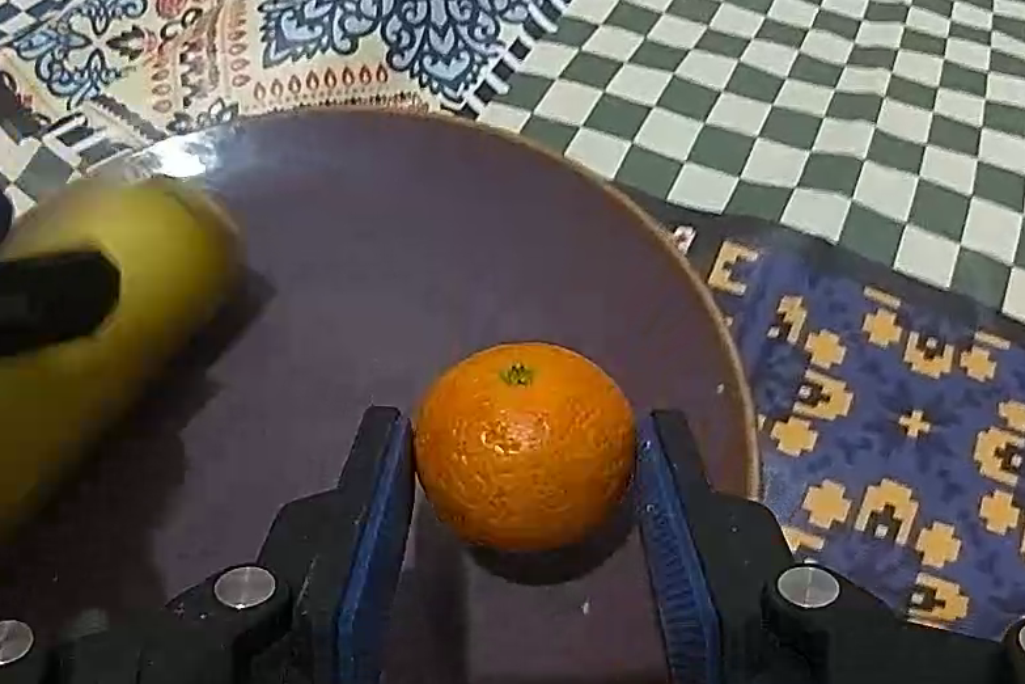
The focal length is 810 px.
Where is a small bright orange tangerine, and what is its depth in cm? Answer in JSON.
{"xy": [522, 433], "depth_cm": 10.9}
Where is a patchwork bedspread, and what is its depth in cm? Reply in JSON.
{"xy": [973, 125], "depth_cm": 19.8}
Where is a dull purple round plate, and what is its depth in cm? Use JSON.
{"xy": [398, 243], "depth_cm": 18.0}
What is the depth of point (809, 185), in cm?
19.0
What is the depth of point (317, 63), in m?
0.223
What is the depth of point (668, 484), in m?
0.097
